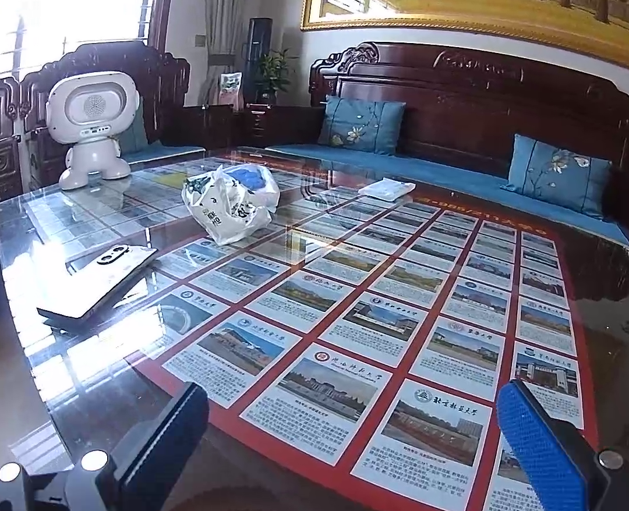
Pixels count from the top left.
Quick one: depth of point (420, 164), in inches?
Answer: 66.0 inches.
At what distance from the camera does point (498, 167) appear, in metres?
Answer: 1.604 metres.
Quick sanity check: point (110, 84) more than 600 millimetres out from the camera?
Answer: Yes.
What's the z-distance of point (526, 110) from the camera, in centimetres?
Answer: 144.2 centimetres.
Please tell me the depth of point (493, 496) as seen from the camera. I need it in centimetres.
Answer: 15.6 centimetres.
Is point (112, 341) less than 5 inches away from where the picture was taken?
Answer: No.
